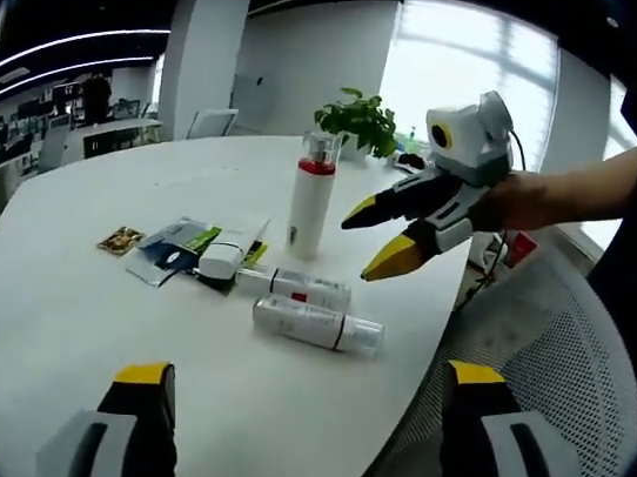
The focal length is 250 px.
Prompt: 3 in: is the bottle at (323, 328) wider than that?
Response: Nope.

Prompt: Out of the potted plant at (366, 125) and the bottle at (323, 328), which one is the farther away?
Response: The potted plant, I'd say.

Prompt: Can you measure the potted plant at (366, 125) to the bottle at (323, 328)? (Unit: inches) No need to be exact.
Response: Roughly 37 in in a straight line.

